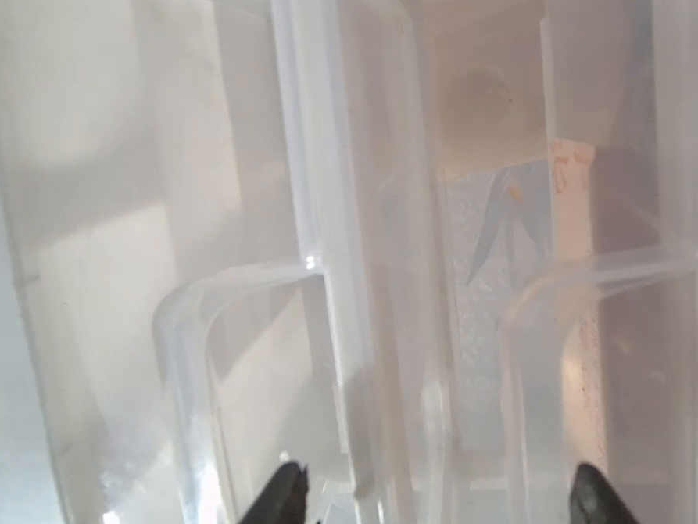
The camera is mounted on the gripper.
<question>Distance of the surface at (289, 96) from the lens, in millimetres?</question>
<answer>101 mm.</answer>
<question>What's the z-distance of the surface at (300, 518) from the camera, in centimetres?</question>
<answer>9.4 cm.</answer>
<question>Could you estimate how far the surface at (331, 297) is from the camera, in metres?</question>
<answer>0.115 m.</answer>
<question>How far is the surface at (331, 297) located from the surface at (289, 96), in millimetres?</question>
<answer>40 mm.</answer>
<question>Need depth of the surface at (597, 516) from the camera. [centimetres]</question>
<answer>8.0 cm.</answer>
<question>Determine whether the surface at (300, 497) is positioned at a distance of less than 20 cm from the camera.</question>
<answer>Yes.</answer>
